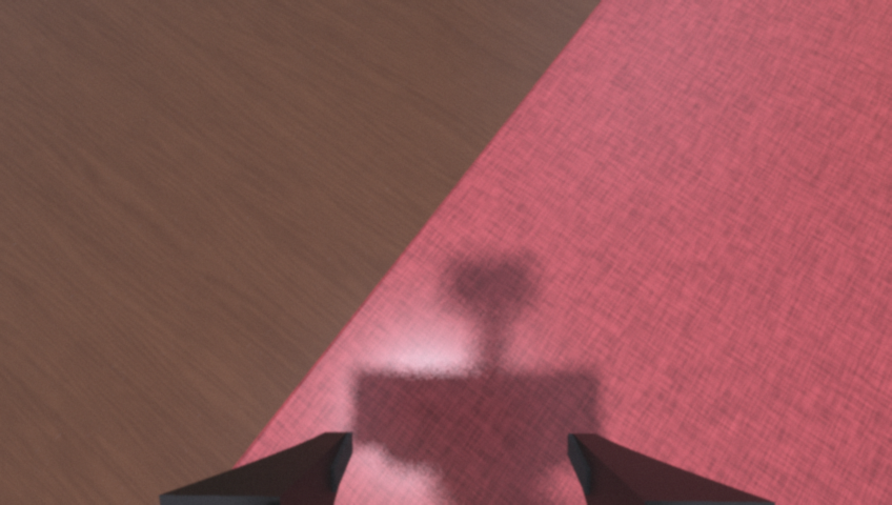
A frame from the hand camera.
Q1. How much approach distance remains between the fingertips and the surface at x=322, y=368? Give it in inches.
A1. 3.3 inches or so.

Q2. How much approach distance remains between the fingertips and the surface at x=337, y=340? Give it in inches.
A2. 3.5 inches or so.

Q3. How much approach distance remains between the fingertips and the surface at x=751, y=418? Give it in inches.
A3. 3.0 inches or so.

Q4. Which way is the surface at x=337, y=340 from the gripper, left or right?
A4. I'm going with left.

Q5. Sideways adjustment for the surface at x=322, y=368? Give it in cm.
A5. I'd say 7.4 centimetres left.

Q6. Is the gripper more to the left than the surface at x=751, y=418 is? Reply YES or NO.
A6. YES

